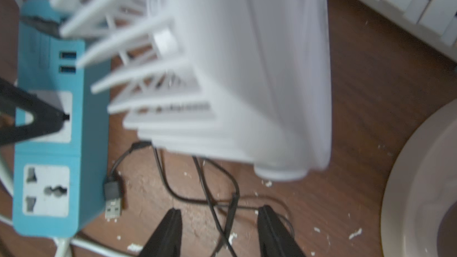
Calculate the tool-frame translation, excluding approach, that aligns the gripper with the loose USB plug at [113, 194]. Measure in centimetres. The alignment correction needed for the loose USB plug at [113, 194] in the gripper frame is 8.7 centimetres left and 4.3 centimetres down.
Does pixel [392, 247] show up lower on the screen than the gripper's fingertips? Yes.
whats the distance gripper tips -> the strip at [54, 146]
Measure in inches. The distance from the fingertips to the strip at [54, 146] is 4.9 inches.
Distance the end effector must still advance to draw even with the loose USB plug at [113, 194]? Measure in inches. The forward offset of the loose USB plug at [113, 194] from the gripper's fingertips along the gripper's axis is 2.0 inches.
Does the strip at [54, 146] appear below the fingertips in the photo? No.
